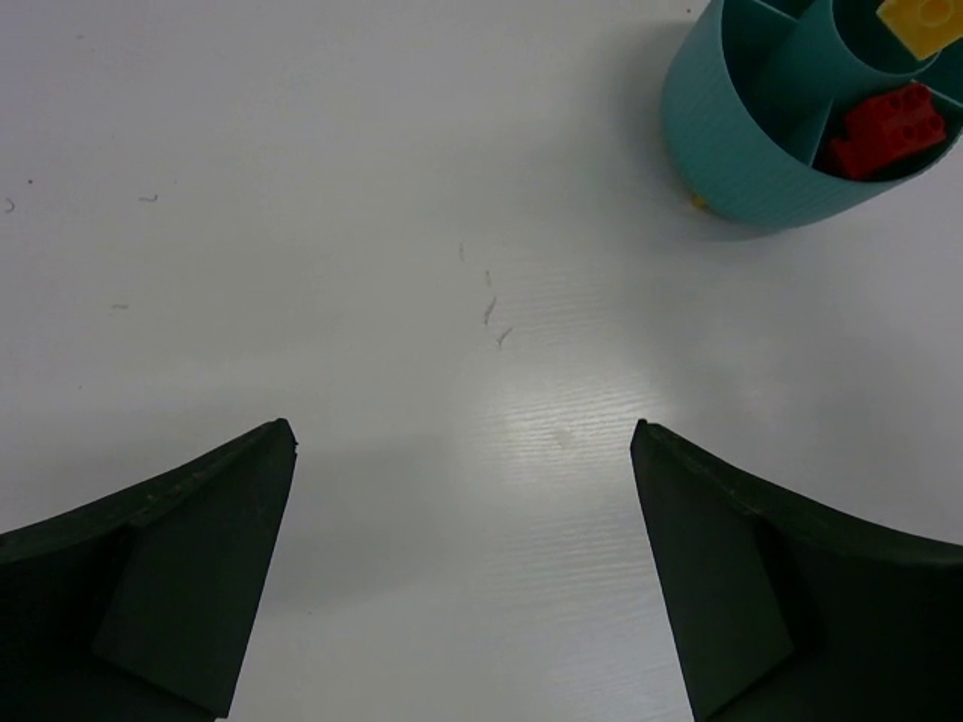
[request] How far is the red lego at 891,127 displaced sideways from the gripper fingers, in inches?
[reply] From here, 8in to the right.
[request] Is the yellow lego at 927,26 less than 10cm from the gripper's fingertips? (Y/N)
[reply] N
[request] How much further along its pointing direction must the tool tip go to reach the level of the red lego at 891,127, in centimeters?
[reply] 19cm more.
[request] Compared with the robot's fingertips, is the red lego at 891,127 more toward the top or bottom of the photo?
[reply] The red lego at 891,127 is nearer the top of the photo than the robot's fingertips.
